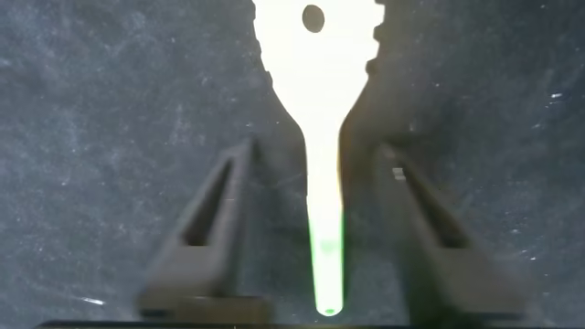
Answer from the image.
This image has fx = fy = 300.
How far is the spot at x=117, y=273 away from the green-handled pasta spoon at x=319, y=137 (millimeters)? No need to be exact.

134

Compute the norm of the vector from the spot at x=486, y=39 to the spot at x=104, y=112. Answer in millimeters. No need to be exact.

144

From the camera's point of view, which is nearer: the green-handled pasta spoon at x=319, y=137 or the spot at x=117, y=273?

green-handled pasta spoon at x=319, y=137

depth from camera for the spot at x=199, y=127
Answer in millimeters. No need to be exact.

119

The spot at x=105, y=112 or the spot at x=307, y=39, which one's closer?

spot at x=307, y=39

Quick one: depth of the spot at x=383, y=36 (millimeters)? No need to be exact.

102

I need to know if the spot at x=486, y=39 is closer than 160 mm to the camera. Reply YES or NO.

YES

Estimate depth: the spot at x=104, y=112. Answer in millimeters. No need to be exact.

116

